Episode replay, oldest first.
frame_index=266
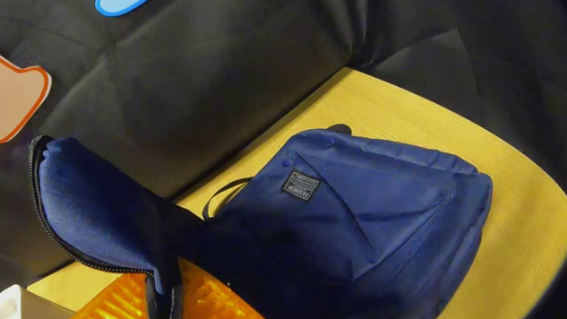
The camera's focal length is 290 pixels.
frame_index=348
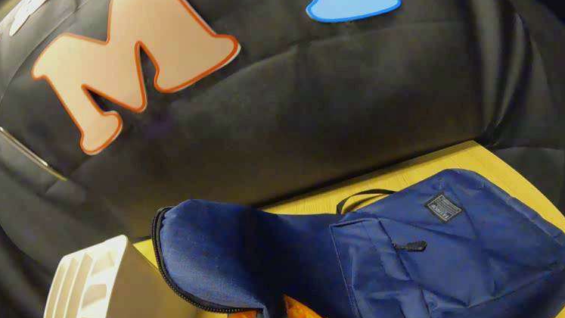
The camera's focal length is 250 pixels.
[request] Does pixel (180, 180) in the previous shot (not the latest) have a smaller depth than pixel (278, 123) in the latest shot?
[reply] nope
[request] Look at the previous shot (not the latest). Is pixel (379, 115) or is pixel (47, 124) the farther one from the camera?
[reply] pixel (379, 115)
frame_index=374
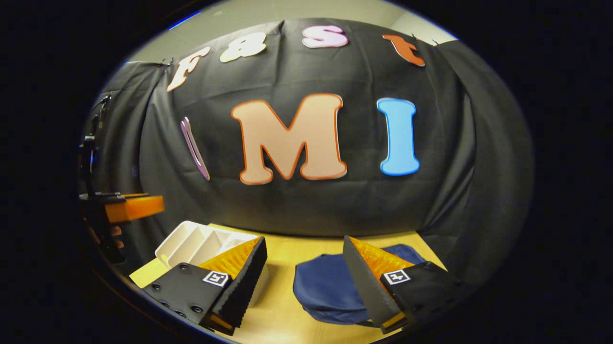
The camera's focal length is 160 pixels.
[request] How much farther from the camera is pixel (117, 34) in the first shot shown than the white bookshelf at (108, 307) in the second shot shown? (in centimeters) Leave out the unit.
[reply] 10.2
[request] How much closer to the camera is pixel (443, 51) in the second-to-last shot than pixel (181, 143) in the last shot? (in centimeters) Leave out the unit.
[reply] 16.5
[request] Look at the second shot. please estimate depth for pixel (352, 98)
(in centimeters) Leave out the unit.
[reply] 35.4
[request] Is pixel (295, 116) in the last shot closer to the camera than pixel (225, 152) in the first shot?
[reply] yep
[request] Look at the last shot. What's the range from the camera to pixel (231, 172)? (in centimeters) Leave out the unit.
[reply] 49.2
